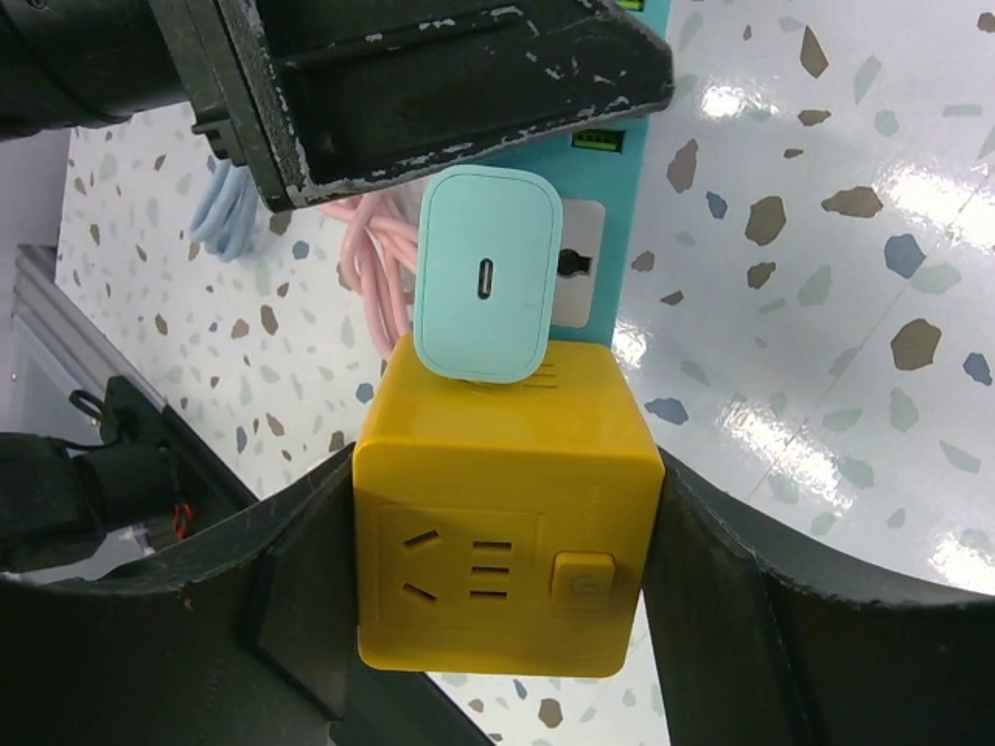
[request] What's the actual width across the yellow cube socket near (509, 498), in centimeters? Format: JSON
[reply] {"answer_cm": 6}
